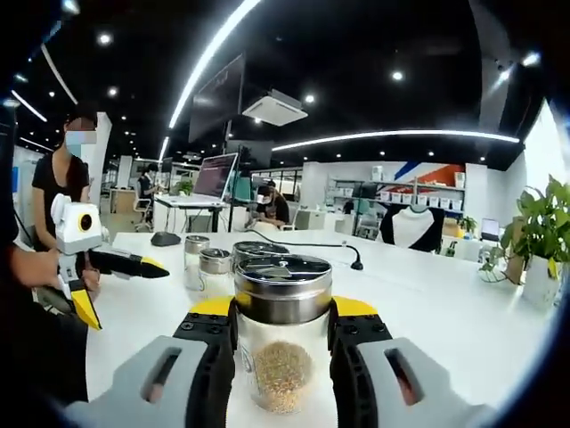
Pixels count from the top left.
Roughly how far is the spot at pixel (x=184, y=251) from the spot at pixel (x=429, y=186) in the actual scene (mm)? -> Approx. 5277mm.
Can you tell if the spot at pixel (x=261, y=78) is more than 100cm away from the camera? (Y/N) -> Y.
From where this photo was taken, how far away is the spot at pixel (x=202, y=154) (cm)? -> Approx. 555.5cm.
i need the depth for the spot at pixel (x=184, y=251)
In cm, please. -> Approx. 28.1cm.
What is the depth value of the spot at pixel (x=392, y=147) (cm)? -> Approx. 447.5cm.
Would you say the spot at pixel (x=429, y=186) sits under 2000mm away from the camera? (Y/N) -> N.
